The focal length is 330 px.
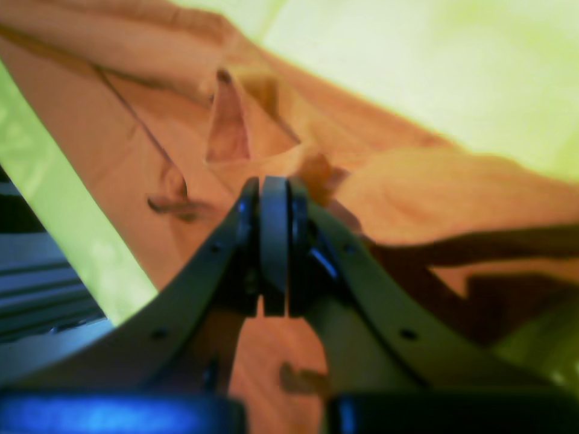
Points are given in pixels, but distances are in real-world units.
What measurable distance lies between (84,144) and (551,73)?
308mm

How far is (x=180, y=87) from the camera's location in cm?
21.4

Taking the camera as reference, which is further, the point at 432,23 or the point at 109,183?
the point at 109,183

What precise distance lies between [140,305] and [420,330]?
232mm

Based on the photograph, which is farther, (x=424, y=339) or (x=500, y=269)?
(x=500, y=269)

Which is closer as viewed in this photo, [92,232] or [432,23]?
[432,23]

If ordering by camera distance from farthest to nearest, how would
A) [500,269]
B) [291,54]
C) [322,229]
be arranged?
[291,54], [500,269], [322,229]

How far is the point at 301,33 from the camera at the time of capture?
196 millimetres

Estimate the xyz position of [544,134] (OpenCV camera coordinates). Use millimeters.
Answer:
(115, -37, 151)

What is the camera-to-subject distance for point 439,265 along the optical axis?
15.1 centimetres

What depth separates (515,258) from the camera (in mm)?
140

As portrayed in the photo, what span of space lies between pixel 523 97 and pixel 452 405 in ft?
0.543

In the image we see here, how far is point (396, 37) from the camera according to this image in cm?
17.6

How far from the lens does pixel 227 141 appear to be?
0.191 meters

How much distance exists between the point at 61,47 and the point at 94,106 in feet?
0.225

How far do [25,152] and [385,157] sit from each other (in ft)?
1.073

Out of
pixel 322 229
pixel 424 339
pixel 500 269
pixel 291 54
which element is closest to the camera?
pixel 424 339

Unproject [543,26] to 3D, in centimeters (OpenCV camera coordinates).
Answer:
(11.5, -8.6, 15.1)

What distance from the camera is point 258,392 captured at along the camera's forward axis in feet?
0.668

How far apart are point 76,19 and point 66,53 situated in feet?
0.101

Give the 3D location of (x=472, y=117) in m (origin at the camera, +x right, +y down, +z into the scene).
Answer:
(0.088, -0.048, 0.162)

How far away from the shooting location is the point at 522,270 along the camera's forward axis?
141 millimetres

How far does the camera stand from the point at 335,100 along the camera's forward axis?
18.7 cm
